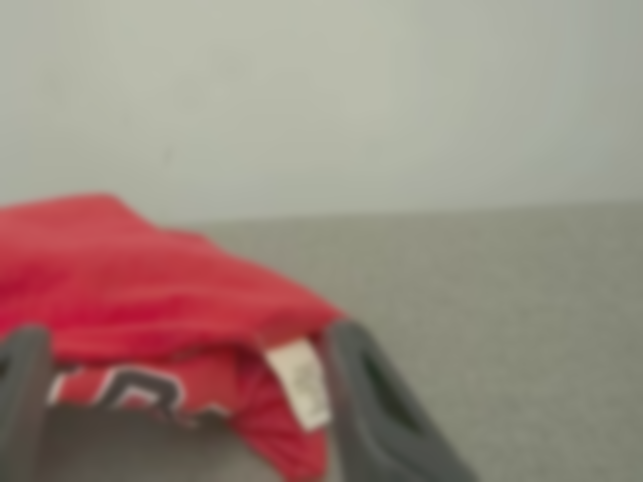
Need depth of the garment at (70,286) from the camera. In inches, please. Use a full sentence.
In this image, the depth of the garment at (70,286) is roughly 9.5 in.
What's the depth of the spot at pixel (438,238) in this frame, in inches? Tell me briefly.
The spot at pixel (438,238) sits 17.0 in from the camera.
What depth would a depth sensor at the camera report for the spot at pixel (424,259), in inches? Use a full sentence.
The spot at pixel (424,259) is at a depth of 15.9 in.
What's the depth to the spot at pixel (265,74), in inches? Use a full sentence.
The distance between the lens and the spot at pixel (265,74) is 23.9 in.
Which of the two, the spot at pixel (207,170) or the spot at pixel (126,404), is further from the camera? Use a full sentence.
As for the spot at pixel (207,170) and the spot at pixel (126,404), the farther away is the spot at pixel (207,170).
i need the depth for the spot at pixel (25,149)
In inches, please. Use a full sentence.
The estimated depth of the spot at pixel (25,149) from the camera is 24.6 in.
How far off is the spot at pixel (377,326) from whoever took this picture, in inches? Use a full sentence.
The z-distance from the camera to the spot at pixel (377,326) is 13.1 in.
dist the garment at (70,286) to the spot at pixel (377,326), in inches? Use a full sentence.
A straight line from the garment at (70,286) to the spot at pixel (377,326) would be 6.0 in long.
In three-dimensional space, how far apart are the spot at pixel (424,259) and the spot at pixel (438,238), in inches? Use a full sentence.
The actual distance between the spot at pixel (424,259) and the spot at pixel (438,238) is close to 1.3 in.
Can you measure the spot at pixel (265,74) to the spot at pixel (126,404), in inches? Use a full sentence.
As the crow flies, the spot at pixel (265,74) to the spot at pixel (126,404) is 17.8 in.
